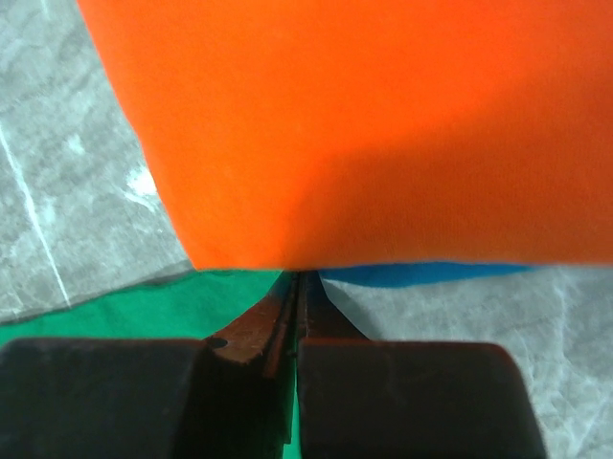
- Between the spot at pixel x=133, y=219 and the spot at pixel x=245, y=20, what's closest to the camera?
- the spot at pixel x=245, y=20
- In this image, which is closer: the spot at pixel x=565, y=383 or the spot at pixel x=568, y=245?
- the spot at pixel x=568, y=245
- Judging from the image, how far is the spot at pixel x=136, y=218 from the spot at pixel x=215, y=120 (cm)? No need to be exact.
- 10 centimeters
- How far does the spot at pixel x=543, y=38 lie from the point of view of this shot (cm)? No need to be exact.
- 7 centimeters
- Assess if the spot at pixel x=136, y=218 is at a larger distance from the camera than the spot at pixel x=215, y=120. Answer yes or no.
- yes
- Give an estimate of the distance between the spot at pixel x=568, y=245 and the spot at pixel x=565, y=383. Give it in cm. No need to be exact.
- 11 centimeters
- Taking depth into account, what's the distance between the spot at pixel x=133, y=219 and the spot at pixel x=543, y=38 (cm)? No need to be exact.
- 16 centimeters
